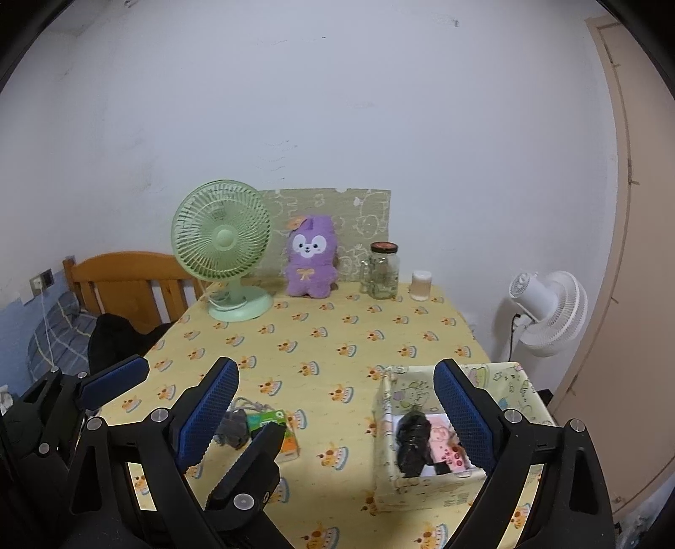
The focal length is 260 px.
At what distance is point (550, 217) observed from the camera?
0.656 meters

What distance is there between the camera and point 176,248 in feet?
1.452

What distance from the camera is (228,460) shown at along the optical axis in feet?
0.861

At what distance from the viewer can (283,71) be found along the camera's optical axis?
53.1cm

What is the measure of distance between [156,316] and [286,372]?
76.6 cm

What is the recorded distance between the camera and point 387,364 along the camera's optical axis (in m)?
0.449

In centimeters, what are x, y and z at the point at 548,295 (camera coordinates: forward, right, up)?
(58.7, 64.0, -1.6)

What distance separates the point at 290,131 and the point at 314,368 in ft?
1.990

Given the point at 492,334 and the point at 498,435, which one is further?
the point at 492,334

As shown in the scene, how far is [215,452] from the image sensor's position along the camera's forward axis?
26.9 centimetres

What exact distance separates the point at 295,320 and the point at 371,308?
19.1 centimetres

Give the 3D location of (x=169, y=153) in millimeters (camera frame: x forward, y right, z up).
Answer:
(627, -531, 438)

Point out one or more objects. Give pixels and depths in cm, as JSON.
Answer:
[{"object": "white floor fan", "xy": [549, 312], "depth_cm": 58.7}, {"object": "purple plush", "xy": [309, 258], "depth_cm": 66.3}, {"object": "small cotton-swab tub", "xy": [421, 284], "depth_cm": 66.2}, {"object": "patterned fabric box", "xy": [425, 490], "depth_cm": 16.2}, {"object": "wooden chair", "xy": [127, 283], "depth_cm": 79.1}, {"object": "green desk fan", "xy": [224, 253], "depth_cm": 47.7}]

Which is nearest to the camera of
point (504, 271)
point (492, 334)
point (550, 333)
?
point (550, 333)

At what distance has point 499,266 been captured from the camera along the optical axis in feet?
2.451

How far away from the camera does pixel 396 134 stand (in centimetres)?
61.0

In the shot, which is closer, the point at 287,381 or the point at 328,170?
the point at 287,381

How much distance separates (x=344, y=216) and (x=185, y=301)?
0.631 meters
